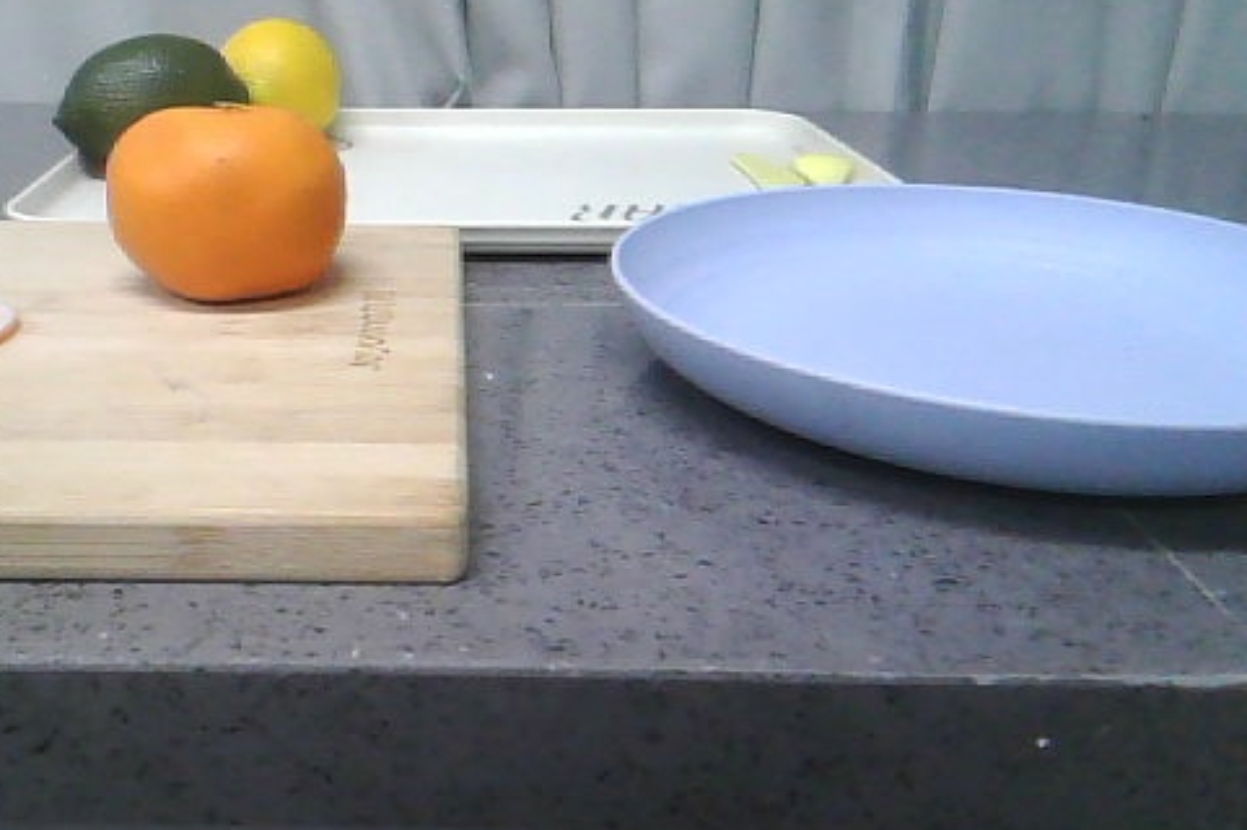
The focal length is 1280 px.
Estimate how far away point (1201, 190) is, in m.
0.842
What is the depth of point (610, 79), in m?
0.820
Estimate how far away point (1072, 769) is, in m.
0.250
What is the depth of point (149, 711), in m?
0.250
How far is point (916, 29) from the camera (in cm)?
83.6
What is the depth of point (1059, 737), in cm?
24.8
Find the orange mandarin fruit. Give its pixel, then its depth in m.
(203, 201), 0.367 m
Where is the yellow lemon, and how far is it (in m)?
(281, 63), 0.644 m
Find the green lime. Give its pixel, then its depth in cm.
(125, 79), 58.8 cm
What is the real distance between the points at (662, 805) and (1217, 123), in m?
0.788
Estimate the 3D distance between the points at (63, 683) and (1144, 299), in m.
0.370
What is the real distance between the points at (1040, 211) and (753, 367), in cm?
21.7
